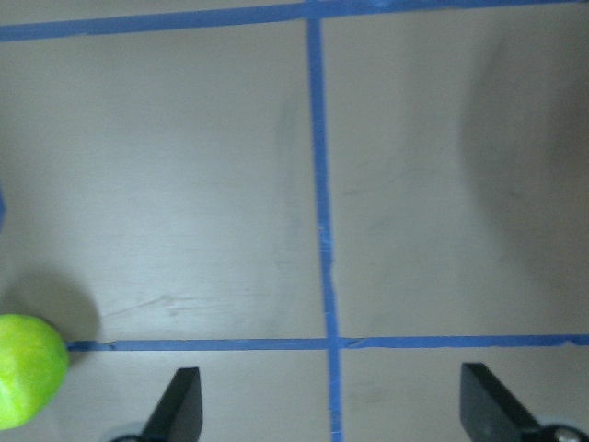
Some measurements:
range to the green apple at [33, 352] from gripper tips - 26.0 cm
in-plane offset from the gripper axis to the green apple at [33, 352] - left by 20.6 cm, then down by 5.6 cm
